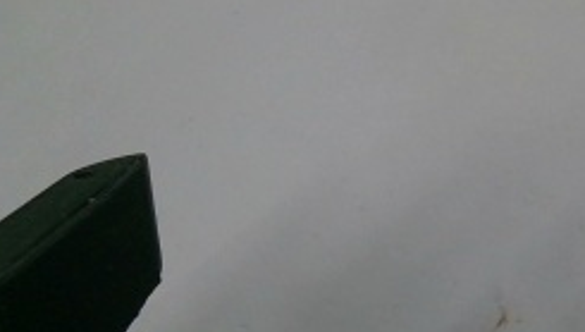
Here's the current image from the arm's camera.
Input: From where the camera stands, is the surface at [385, 20] or the surface at [392, 208] closer?
Output: The surface at [392, 208]
Input: Which is more close to camera, the surface at [232, 118] or the surface at [266, 323]?
Output: The surface at [266, 323]
Input: Who is nearer to the camera, the surface at [516, 249] or the surface at [247, 3]?
Output: The surface at [516, 249]
Input: Straight-line distance, the surface at [385, 20] to the surface at [392, 208]?
Output: 9.0 cm
